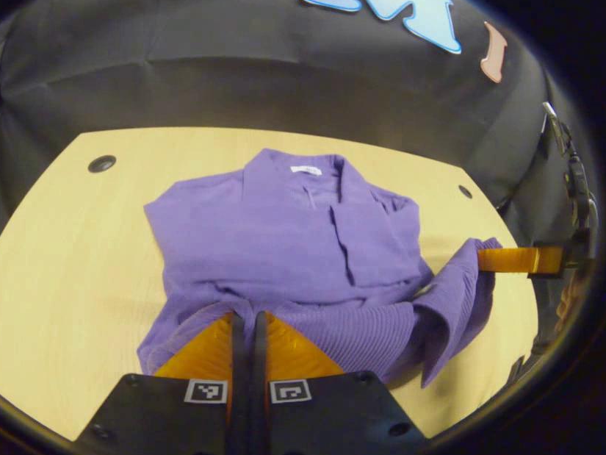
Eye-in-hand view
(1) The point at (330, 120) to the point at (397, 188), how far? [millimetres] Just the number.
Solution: 219
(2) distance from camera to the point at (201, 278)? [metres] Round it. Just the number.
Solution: 0.21
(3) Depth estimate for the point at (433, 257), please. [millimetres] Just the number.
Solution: 348
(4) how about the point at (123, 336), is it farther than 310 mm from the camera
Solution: no
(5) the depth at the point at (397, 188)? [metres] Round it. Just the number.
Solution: 0.45
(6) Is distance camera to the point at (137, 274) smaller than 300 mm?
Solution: yes
